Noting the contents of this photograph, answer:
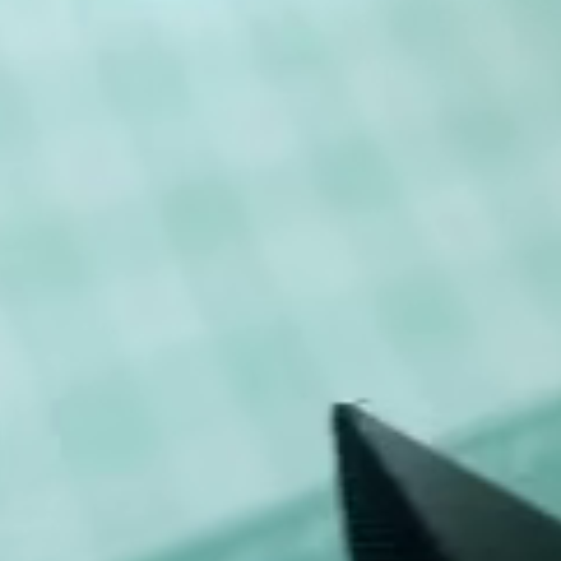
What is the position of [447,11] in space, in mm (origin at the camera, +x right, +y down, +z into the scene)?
(85, -138, 580)

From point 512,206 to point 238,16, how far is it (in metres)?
0.159

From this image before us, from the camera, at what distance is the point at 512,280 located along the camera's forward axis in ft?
1.716

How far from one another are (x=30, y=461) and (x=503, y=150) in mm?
277

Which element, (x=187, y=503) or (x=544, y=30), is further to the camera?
(x=544, y=30)

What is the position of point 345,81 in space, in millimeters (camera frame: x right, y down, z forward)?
(31, -96, 539)

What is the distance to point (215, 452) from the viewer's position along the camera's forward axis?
443mm

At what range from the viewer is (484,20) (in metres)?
0.585

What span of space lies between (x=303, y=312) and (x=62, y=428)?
11.7 cm

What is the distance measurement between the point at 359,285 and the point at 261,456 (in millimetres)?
93

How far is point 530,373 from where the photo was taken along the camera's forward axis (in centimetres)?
50.7

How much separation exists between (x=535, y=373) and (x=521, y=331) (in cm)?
2.0

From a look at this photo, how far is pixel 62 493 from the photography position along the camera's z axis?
416mm

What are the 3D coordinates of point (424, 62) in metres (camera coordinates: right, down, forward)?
(0.071, -0.108, 0.560)

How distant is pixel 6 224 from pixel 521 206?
0.244m

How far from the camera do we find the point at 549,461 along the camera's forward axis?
49.4 centimetres

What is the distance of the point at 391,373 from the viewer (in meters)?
0.483

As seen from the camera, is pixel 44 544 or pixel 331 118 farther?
pixel 331 118

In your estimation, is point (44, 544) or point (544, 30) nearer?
point (44, 544)

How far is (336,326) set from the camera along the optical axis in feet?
1.585

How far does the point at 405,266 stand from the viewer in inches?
19.94
